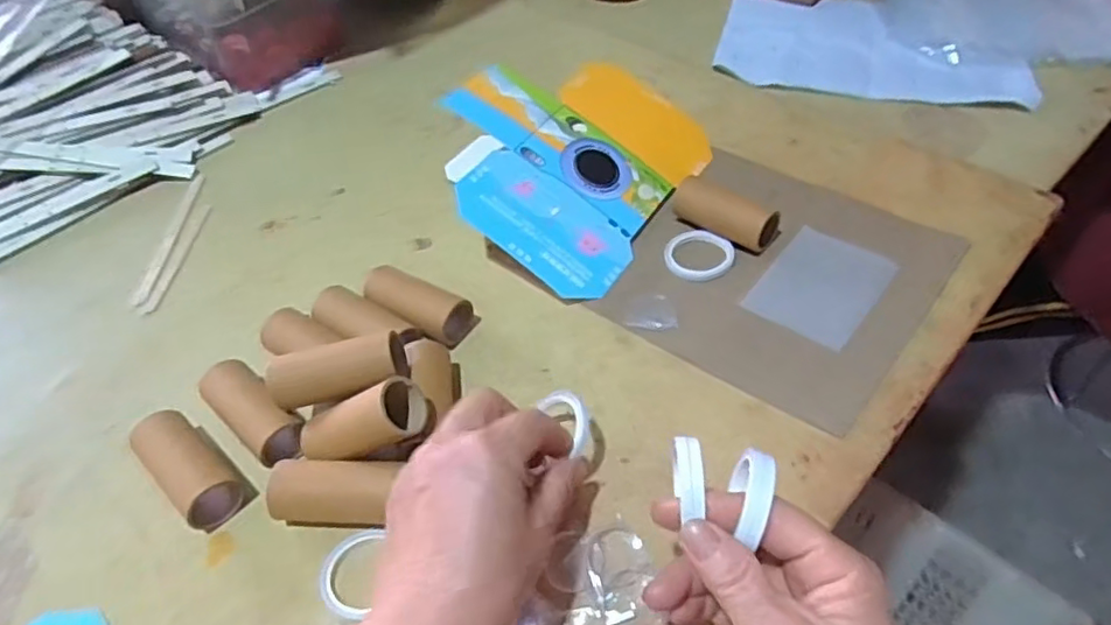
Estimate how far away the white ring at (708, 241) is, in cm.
50.0
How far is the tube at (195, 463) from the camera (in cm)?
40.1
